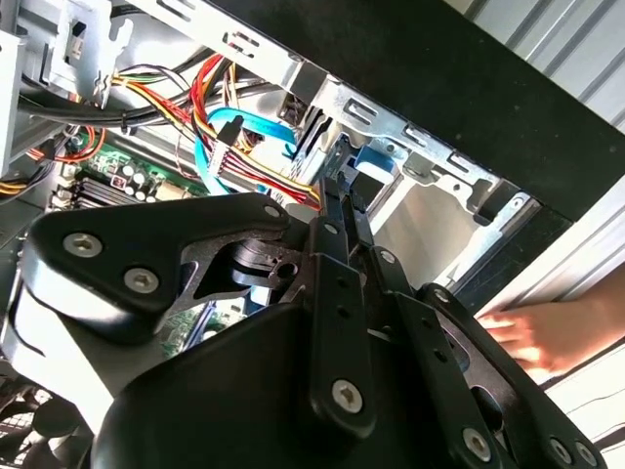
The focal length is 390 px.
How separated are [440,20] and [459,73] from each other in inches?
0.72

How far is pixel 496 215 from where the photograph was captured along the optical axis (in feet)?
0.534

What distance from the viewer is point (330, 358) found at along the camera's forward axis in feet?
0.229

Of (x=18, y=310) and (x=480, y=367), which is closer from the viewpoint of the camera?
(x=18, y=310)

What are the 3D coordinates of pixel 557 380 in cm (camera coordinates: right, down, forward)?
(32.6, 19.6, 50.7)

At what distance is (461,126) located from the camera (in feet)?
0.450

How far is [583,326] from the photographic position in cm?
41.3

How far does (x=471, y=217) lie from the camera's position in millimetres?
192

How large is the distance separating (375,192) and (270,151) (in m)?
0.136

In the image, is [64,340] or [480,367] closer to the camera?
[64,340]

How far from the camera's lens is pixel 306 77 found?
133 mm

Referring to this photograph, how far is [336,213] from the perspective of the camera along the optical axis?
0.141 m

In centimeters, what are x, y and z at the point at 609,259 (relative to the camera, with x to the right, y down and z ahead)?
(31.1, 2.8, 39.8)

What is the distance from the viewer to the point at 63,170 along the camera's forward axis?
30.7cm

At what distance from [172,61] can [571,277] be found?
1.438 feet

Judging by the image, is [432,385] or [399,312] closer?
[432,385]

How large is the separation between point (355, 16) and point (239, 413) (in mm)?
114

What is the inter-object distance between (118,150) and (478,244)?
0.891ft

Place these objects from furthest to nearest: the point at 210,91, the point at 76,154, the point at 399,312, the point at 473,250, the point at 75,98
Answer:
1. the point at 76,154
2. the point at 75,98
3. the point at 210,91
4. the point at 473,250
5. the point at 399,312

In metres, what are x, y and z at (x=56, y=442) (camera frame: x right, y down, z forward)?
(-0.214, 0.176, 0.321)

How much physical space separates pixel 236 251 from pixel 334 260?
2.8 cm

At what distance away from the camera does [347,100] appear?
0.136 metres

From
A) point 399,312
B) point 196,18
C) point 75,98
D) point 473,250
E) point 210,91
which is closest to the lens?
point 399,312
